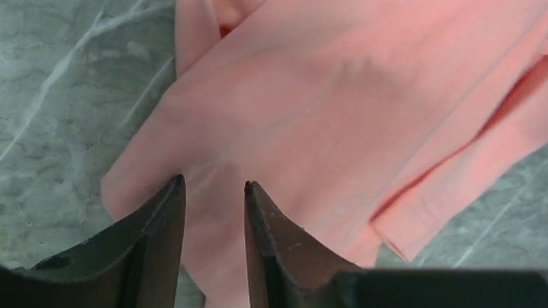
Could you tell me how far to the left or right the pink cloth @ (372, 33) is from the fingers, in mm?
right 59 mm
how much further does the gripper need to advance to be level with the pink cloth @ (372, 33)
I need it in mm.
49 mm
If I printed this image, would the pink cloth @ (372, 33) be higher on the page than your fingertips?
yes
